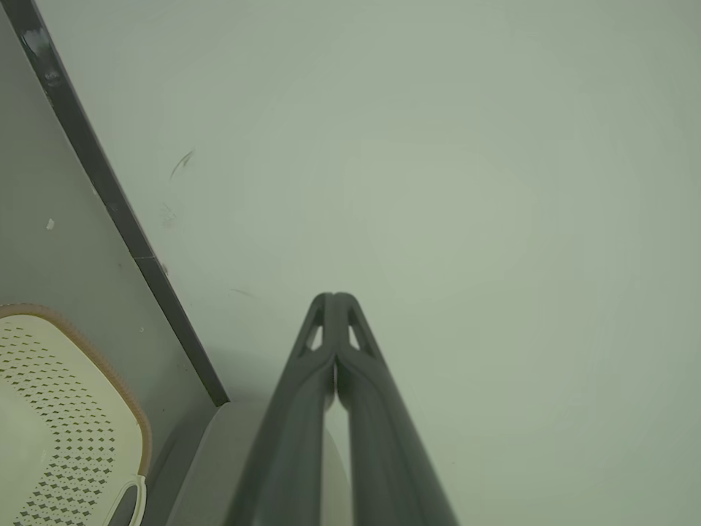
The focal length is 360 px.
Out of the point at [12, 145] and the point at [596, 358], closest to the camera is the point at [12, 145].
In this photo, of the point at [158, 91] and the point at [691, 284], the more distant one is the point at [691, 284].
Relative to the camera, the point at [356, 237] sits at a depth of 57.4 cm.
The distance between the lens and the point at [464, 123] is 46.5 cm.
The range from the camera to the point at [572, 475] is 90.9 cm.
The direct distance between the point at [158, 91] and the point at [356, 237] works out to 35.1 cm.
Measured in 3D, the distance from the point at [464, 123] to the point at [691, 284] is 45.7 cm.
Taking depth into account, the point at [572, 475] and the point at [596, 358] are 45.1 cm apart.
